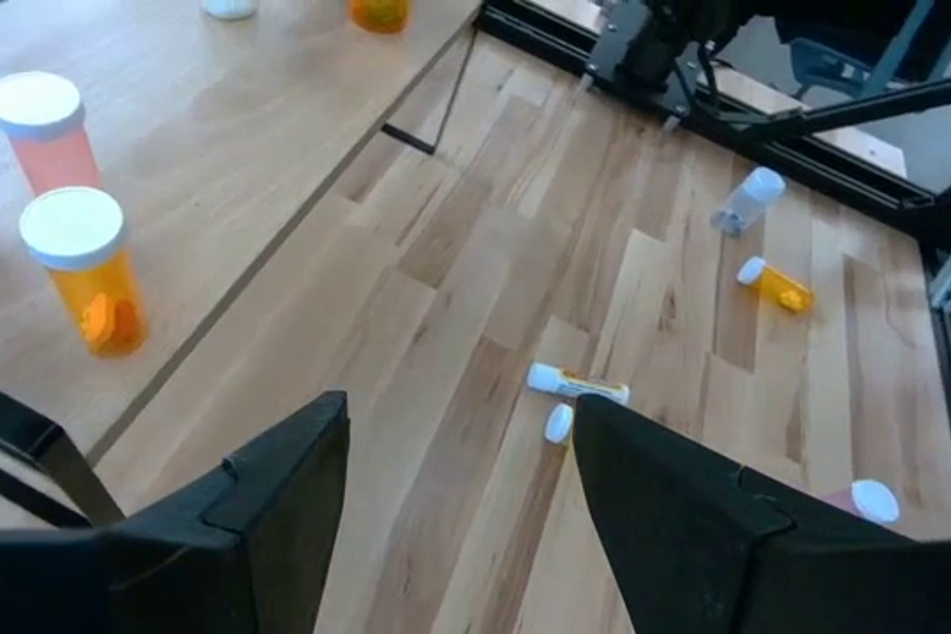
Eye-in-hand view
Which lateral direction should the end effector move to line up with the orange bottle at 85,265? Left
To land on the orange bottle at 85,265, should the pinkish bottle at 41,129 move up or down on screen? Down
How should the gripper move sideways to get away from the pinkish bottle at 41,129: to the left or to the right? Right
